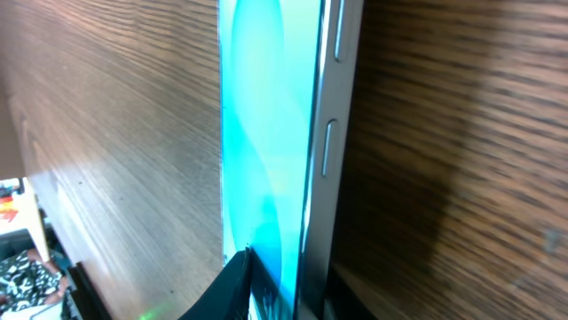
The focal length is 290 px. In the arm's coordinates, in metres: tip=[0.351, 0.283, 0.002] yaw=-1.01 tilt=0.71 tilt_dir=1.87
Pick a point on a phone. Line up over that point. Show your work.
Phone: pixel (288, 39)
Spot straight below the gripper: (280, 265)
Gap right in the picture: about 0.007 m
Gap up in the picture: about 0.068 m
Picture right, in the arm's axes = (cos(yaw), sin(yaw)) = (cos(-1.01), sin(-1.01)) = (0.532, -0.847)
Picture up, in the arm's axes = (-sin(yaw), cos(yaw)) = (0.847, 0.532)
Move = gap right * picture right + gap up * picture up = 0.007 * (0.532, -0.847) + 0.068 * (0.847, 0.532) = (0.061, 0.030) m
Target = tip + move = (0.351, 0.283) + (0.061, 0.030) = (0.412, 0.313) m
Distance to move = sqrt(0.061^2 + 0.030^2) = 0.068 m
Lined up before the move (within 0.02 m)? 0.068 >= 0.02, so no
